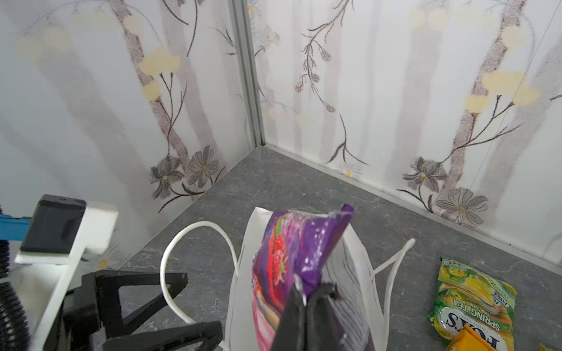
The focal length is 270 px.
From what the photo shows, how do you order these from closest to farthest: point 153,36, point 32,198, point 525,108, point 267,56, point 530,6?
point 530,6, point 525,108, point 32,198, point 153,36, point 267,56

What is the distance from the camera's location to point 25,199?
0.475 meters

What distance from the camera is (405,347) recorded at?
463mm

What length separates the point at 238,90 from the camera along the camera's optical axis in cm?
75.7

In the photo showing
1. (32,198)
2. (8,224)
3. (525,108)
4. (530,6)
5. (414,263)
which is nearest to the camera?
(8,224)

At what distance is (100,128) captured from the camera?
0.519m

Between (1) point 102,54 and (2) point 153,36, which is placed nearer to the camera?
(1) point 102,54

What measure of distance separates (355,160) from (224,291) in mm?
427

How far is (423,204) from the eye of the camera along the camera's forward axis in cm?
66.1

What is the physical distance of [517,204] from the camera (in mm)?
524

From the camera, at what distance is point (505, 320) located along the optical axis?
44.4 centimetres

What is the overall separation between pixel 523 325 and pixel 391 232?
0.847 ft

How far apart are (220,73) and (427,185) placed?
1.898ft

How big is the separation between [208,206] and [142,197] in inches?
5.75

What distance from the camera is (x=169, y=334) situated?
0.676ft

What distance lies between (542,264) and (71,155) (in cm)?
92.5

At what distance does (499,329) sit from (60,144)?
77.5cm

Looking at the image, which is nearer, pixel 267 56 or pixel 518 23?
pixel 518 23

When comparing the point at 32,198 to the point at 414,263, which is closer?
the point at 32,198

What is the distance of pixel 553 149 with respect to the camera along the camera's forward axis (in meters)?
0.434

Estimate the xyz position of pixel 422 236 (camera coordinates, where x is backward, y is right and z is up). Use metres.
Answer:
(-0.592, 0.318, -0.126)

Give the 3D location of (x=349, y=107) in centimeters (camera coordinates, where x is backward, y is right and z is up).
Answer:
(-63.6, 17.0, 15.7)

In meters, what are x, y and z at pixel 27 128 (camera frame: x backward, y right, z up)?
(-0.438, -0.379, 0.070)
